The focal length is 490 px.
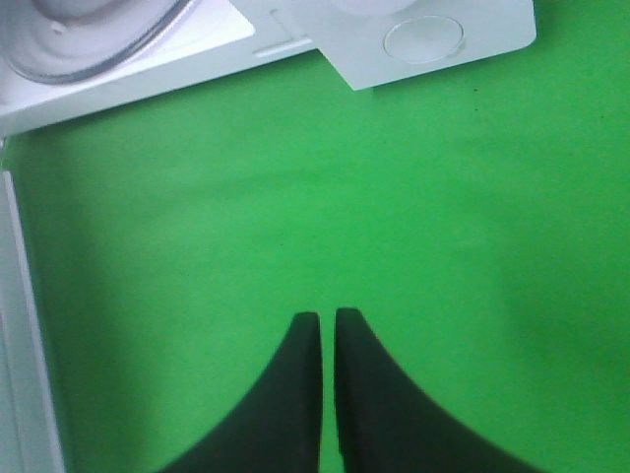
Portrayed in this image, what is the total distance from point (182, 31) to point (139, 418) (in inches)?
9.08

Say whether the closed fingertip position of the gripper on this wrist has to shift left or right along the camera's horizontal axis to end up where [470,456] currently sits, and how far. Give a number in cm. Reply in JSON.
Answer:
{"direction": "right", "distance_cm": 2.0}

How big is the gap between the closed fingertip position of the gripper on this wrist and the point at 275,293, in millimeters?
153

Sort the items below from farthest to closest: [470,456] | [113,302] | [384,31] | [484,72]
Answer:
1. [113,302]
2. [484,72]
3. [384,31]
4. [470,456]

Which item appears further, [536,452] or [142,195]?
[142,195]

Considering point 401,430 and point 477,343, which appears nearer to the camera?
point 401,430

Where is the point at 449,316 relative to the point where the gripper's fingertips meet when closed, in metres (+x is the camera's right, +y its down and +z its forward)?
(0.062, 0.015, 0.110)

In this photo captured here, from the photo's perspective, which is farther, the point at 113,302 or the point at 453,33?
the point at 113,302

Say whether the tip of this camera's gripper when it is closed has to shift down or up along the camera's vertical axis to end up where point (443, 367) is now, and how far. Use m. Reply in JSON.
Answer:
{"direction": "down", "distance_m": 0.037}

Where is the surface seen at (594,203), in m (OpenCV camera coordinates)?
(0.122, -0.007, 0.218)

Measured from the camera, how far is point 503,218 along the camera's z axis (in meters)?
0.232

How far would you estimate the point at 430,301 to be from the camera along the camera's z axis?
0.236 m

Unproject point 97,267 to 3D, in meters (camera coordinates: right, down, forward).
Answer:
(-0.145, 0.033, 0.331)

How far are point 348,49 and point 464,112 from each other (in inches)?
2.96

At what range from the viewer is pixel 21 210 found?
37.4cm

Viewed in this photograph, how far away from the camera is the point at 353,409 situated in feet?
0.255

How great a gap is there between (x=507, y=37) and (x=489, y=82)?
47 mm

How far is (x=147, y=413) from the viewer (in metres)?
0.288

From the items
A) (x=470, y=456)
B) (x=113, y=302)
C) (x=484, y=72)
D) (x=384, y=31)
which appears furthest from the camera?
(x=113, y=302)

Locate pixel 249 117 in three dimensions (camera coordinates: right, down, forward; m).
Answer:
(-0.042, -0.064, 0.311)

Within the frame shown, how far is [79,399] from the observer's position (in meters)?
0.311

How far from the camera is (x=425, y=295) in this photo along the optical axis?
0.779 feet

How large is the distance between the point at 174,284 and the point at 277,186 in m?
0.088

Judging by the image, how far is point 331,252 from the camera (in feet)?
0.865

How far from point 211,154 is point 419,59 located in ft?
0.500

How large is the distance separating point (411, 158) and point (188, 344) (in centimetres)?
16.6

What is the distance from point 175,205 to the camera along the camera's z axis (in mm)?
318
